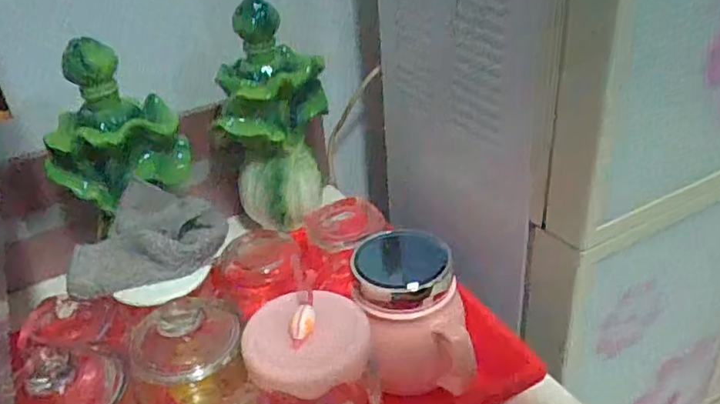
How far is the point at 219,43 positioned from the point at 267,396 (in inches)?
15.53

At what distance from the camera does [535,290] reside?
1.911ft

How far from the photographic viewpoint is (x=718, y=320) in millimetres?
766

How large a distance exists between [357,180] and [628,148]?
409mm

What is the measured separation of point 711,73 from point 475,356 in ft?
1.038

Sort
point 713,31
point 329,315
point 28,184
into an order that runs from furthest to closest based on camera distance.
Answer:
1. point 28,184
2. point 713,31
3. point 329,315

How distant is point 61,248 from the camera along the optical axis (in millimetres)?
638

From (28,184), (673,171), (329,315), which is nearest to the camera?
(329,315)

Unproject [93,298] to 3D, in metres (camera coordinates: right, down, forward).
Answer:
(-0.206, 0.075, 0.460)

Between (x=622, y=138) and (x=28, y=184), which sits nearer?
(x=622, y=138)

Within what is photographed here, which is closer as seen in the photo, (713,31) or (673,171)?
(713,31)

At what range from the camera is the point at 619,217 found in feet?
1.780

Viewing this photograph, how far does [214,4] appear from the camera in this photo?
559mm

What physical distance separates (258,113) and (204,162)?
0.291ft

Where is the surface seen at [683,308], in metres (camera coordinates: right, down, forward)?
(0.365, 0.121, 0.708)

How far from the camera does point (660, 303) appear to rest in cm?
67.3

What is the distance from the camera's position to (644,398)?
29.84 inches

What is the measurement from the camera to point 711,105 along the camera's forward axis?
0.546m

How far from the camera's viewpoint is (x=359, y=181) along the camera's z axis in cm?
86.6

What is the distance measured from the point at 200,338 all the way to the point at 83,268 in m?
0.123

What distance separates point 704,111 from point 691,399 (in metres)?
0.458

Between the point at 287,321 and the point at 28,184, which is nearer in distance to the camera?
the point at 287,321

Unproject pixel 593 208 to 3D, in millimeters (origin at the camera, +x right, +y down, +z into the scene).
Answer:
(202, 6, 540)
